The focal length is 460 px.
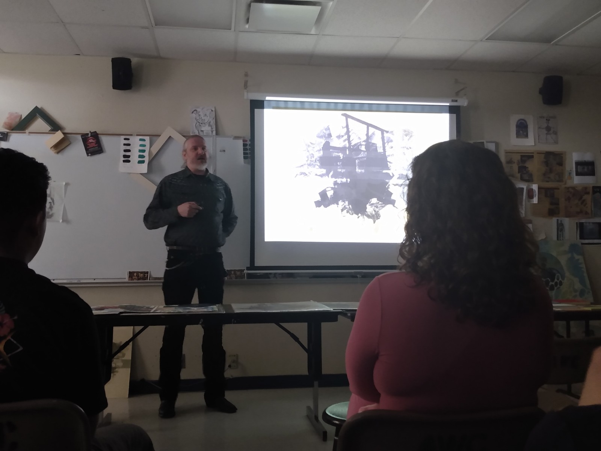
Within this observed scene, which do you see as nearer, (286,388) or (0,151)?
(0,151)

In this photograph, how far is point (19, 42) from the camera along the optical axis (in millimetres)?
3121

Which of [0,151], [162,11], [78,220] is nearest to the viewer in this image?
[0,151]

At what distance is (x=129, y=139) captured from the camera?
3312 mm

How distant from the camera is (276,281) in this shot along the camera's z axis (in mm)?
3389

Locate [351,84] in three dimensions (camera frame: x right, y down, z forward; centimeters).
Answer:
(40, -110, 357)

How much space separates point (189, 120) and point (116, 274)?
1.24 meters

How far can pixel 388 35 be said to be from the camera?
10.1 ft

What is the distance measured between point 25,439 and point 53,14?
280 cm

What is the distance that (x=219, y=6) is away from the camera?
8.92 ft

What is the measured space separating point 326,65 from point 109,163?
1.80 meters

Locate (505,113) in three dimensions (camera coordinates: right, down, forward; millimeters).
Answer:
(1674, -913, 3717)

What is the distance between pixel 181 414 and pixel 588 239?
3.36 meters

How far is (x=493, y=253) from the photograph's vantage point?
0.94 m

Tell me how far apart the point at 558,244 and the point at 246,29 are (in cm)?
289

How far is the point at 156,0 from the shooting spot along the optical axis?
2.64 metres

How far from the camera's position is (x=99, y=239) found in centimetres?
326

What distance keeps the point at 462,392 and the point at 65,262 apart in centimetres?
307

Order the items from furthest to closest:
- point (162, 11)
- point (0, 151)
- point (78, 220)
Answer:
point (78, 220) → point (162, 11) → point (0, 151)

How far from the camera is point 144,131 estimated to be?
336 cm

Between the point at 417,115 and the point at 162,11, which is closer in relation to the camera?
the point at 162,11

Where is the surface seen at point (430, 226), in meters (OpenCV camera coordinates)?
(0.28, 0.00, 1.00)
